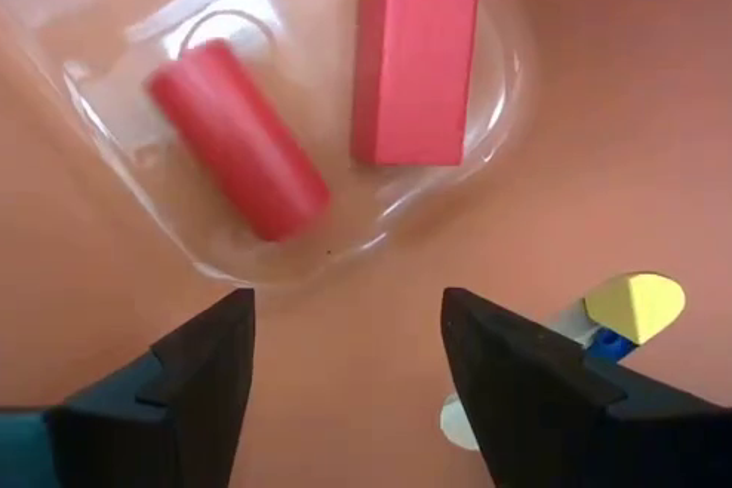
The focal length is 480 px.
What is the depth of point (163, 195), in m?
0.171
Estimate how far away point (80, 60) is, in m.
0.155
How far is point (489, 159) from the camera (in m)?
0.188
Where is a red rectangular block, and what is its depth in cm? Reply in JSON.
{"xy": [415, 60], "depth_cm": 14.5}
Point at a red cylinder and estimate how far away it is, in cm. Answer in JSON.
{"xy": [239, 140], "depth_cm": 13.6}
